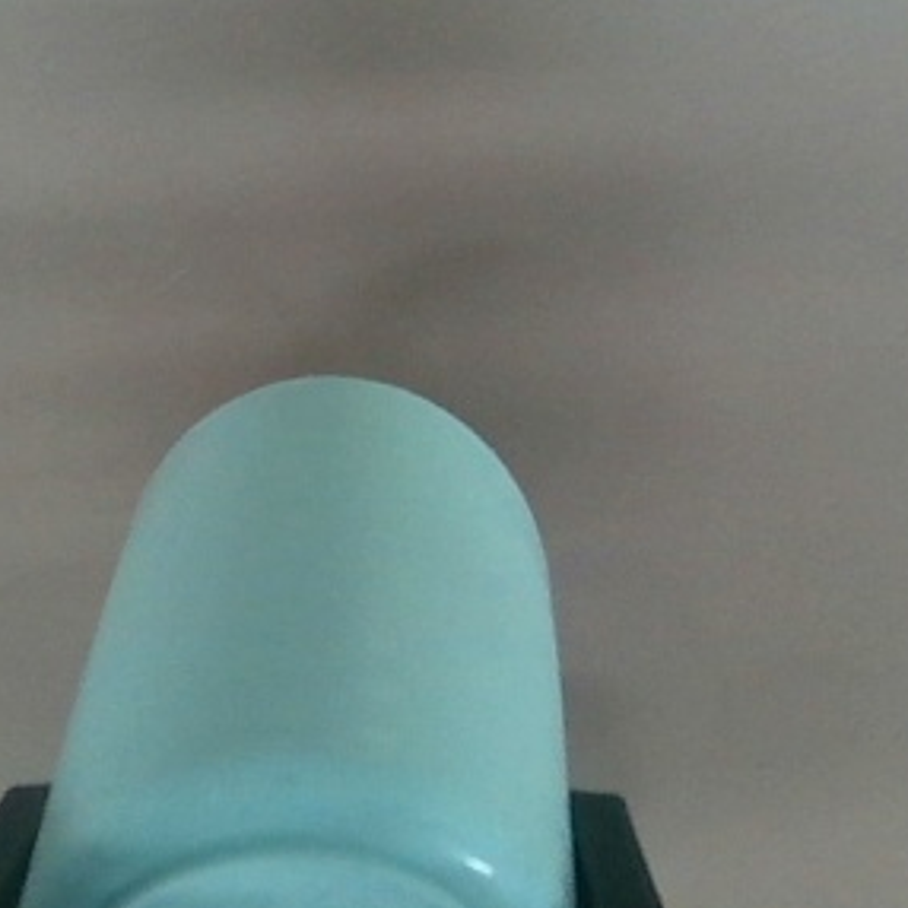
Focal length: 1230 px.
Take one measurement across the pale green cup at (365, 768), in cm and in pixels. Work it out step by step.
Actual size ≈ 5.7 cm
Edge pixels: (61, 768), (563, 768)
Size in the image = 563 − 61 = 502 px
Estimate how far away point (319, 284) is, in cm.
32.4
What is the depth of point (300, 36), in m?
0.298
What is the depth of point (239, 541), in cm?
16.0
